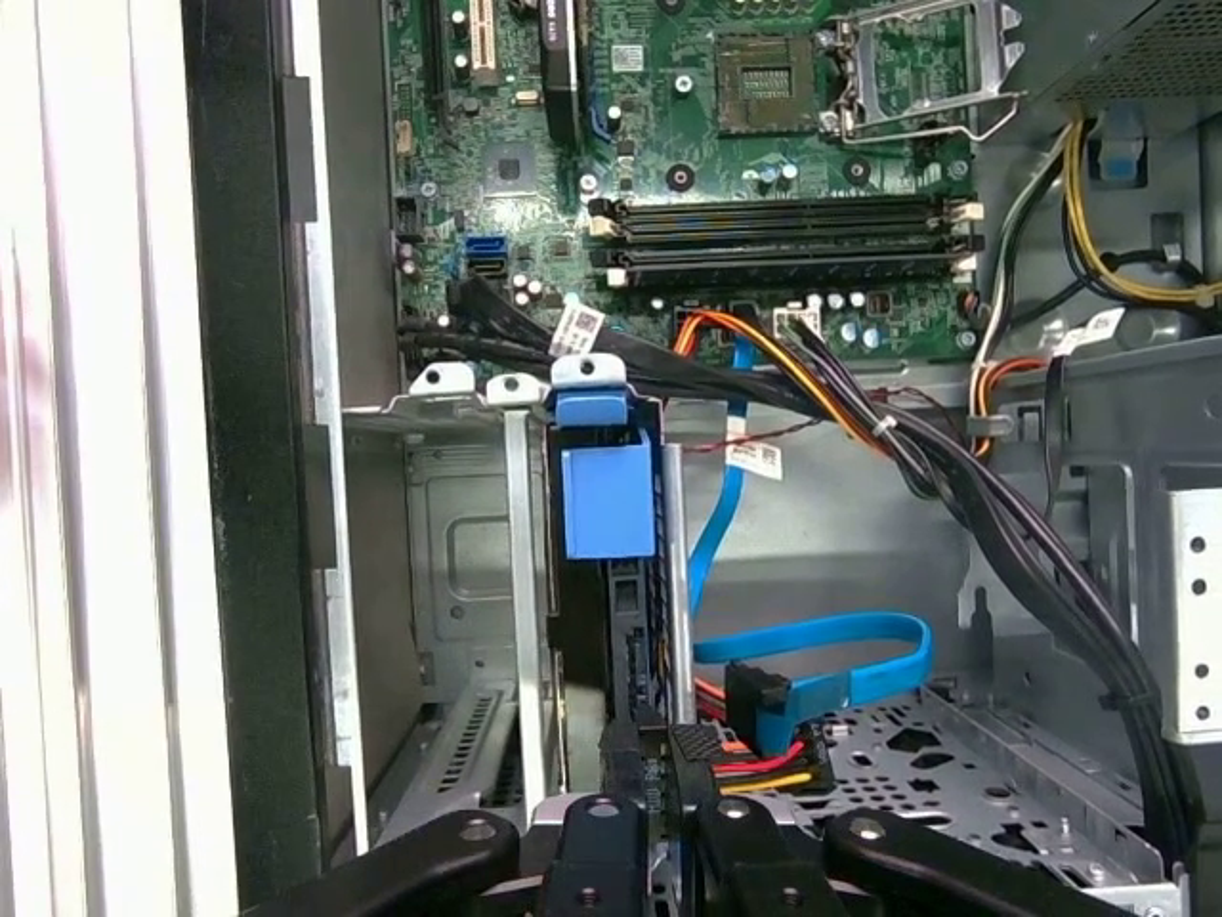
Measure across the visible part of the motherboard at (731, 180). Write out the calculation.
Actual span ≈ 24.8 cm
Edges: (396, 180), (972, 180)
Span in the image = 972 - 396 = 576 px
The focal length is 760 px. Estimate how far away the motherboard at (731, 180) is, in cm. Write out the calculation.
Depth = focal length * actual span / span in the image = 760 * 24.8 / 576 = 32.7 cm
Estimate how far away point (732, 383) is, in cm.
27.0
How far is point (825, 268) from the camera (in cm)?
30.1
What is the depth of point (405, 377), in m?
0.320
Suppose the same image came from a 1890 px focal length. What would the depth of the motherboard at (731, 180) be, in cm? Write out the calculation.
Depth = focal length * actual span / span in the image = 1890 * 24.8 / 576 = 81.4 cm
